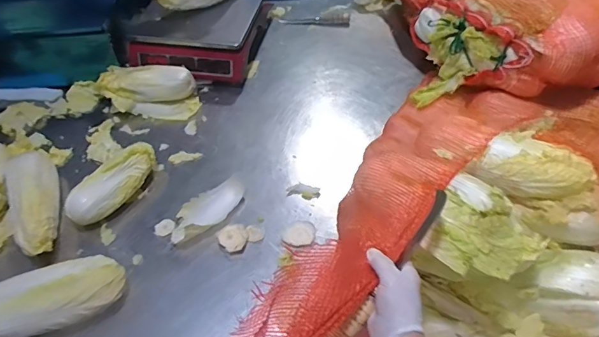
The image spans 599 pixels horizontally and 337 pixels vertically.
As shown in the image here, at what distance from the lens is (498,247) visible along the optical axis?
53.1 centimetres

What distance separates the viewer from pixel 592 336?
1.873 feet

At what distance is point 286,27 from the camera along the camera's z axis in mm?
1207

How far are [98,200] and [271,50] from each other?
59.7 centimetres

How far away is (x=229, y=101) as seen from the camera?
1026 mm

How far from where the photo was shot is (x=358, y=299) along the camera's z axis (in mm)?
463

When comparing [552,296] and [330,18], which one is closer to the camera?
[552,296]

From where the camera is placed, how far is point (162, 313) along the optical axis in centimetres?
69.8

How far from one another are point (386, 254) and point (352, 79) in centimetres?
64.5

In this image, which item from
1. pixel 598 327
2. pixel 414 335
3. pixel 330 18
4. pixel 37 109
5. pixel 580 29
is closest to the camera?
pixel 414 335

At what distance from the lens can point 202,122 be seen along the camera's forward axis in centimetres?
99.1

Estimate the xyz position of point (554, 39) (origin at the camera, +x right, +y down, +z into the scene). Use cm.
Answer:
(39.2, -19.8, 66.3)

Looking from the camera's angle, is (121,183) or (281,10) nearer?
(121,183)

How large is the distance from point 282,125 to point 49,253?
20.63 inches

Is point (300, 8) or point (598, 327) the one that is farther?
point (300, 8)

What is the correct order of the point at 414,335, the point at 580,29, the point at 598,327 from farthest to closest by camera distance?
the point at 580,29
the point at 598,327
the point at 414,335

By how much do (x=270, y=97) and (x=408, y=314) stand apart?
679 mm

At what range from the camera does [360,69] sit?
1.085 m

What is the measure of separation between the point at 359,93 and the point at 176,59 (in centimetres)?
44.9

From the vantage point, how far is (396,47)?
44.75 inches

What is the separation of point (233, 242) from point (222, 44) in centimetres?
49.7

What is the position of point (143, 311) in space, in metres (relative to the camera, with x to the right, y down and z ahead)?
(-0.261, 0.239, 0.700)

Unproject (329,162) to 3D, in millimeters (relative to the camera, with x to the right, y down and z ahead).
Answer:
(62, -13, 889)
